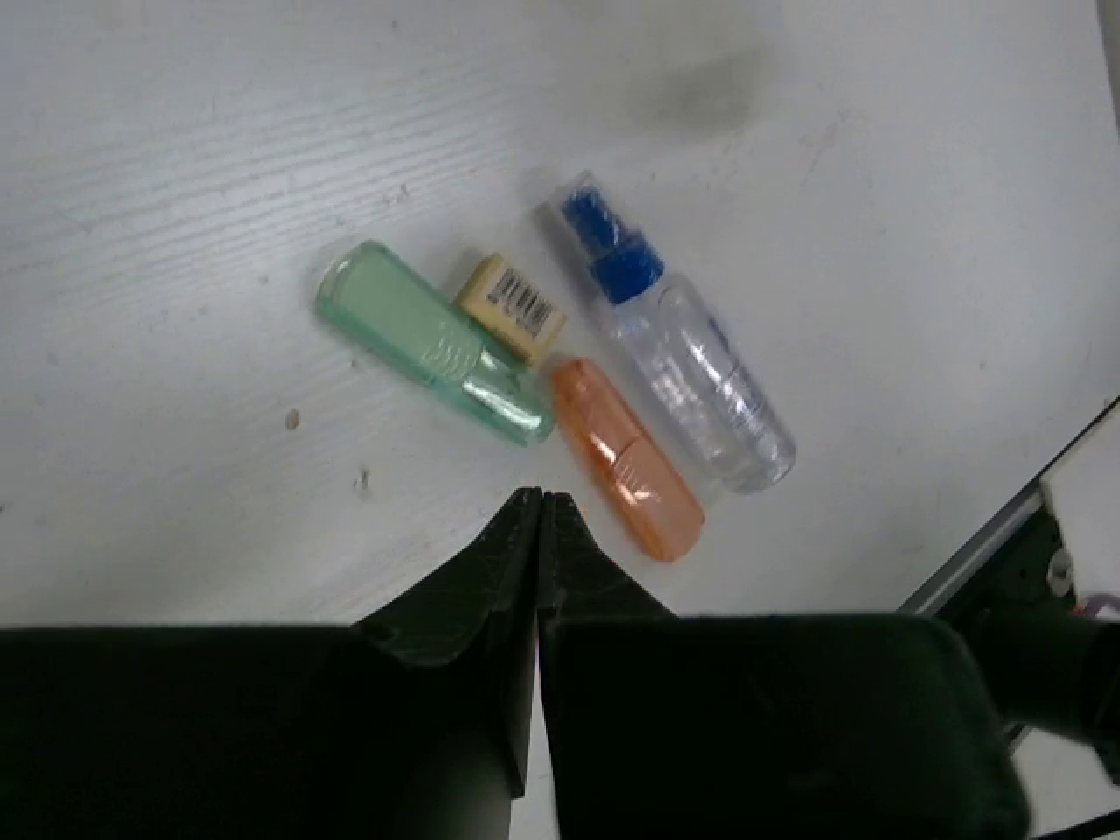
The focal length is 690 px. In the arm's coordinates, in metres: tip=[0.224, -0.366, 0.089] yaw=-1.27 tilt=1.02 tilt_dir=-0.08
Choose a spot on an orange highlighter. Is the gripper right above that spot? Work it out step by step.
Orange highlighter: at (651, 497)
Going straight down, the gripper lands at: (419, 488)
Offset right in the image: about 0.083 m
Offset up in the image: about -0.006 m
Image right, in the arm's axes = (cos(yaw), sin(yaw)) = (cos(-1.27), sin(-1.27)) = (0.296, -0.955)
Image up, in the arm's axes = (-sin(yaw), cos(yaw)) = (0.955, 0.296)
Move = offset right * image right + offset up * image up = 0.083 * (0.296, -0.955) + (-0.006) * (0.955, 0.296) = (0.019, -0.081) m
Target = tip + move = (0.224, -0.366) + (0.019, -0.081) = (0.243, -0.447) m
Distance to move = sqrt(0.019^2 + (-0.081)^2) = 0.083 m
Lined up (within 0.02 m)? 0.083 >= 0.02, so no
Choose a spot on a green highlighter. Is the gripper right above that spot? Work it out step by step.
Green highlighter: at (371, 296)
Going straight down, the gripper lands at: (419, 488)
Offset right in the image: about -0.019 m
Offset up in the image: about 0.056 m
Image right, in the arm's axes = (cos(yaw), sin(yaw)) = (cos(-1.27), sin(-1.27)) = (0.296, -0.955)
Image up, in the arm's axes = (-sin(yaw), cos(yaw)) = (0.955, 0.296)
Move = offset right * image right + offset up * image up = -0.019 * (0.296, -0.955) + 0.056 * (0.955, 0.296) = (0.048, 0.035) m
Target = tip + move = (0.224, -0.366) + (0.048, 0.035) = (0.272, -0.331) m
Distance to move = sqrt(0.048^2 + 0.035^2) = 0.059 m
Lined up (within 0.02 m)? 0.059 >= 0.02, so no
